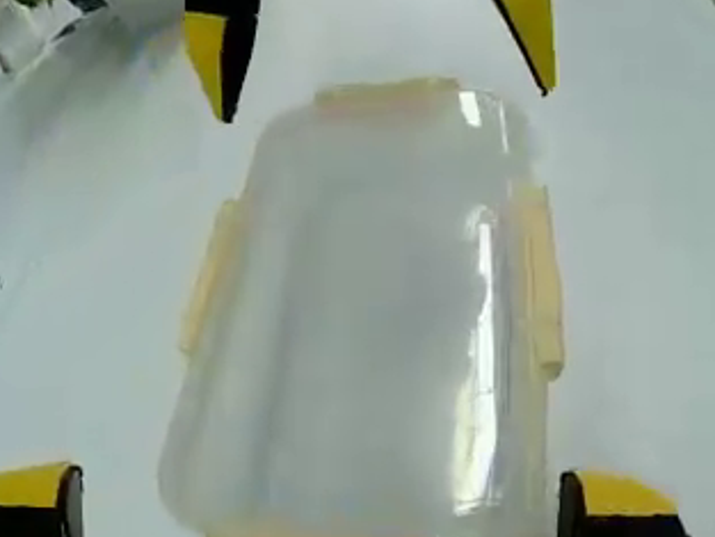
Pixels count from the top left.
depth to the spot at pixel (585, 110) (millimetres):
258
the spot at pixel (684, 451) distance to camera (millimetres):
153
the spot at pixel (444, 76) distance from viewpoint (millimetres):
299
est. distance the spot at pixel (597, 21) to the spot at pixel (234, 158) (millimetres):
292
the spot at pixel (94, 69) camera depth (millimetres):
463
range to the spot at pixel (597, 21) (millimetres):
304
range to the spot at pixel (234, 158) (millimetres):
304
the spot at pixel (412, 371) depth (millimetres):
203
